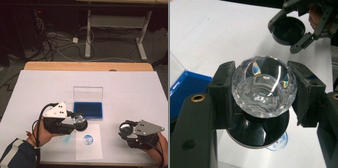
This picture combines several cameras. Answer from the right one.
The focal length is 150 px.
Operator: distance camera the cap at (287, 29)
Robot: 9.9 inches.
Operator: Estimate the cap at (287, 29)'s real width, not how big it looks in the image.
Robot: 2.2 inches.
